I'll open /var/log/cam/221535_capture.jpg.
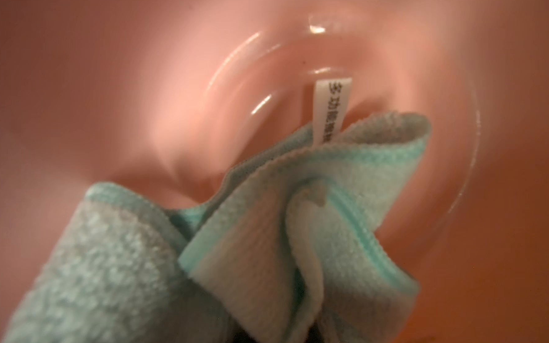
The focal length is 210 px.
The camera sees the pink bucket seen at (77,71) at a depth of 5.7 centimetres.
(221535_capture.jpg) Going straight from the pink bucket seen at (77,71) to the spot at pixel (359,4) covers 9.2 centimetres.
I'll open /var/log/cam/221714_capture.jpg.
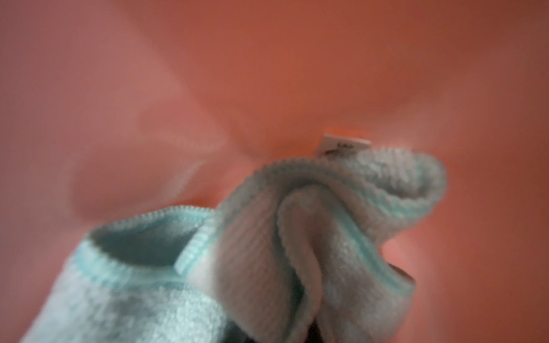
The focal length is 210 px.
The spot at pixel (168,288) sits 7.2 centimetres from the camera.
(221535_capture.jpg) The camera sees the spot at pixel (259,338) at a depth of 6.4 centimetres.
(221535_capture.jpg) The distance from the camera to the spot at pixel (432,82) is 8.6 centimetres.
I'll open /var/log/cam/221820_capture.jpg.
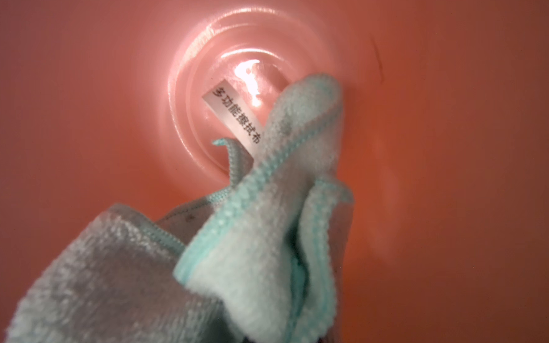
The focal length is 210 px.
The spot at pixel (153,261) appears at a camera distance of 7.6 centimetres.
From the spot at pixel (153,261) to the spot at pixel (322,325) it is 6.1 centimetres.
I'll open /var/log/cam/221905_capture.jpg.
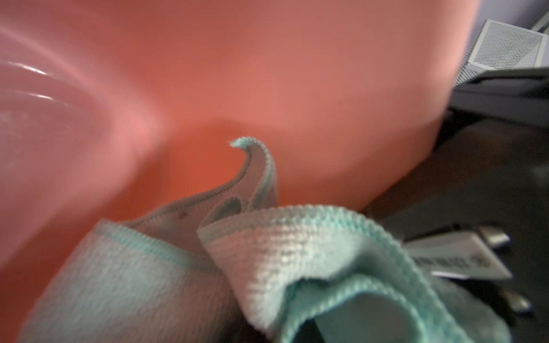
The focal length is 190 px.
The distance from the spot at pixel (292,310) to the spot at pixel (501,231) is 5.5 centimetres.
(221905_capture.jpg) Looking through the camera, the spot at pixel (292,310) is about 4.9 centimetres away.
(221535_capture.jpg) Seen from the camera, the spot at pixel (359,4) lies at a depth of 7.6 centimetres.
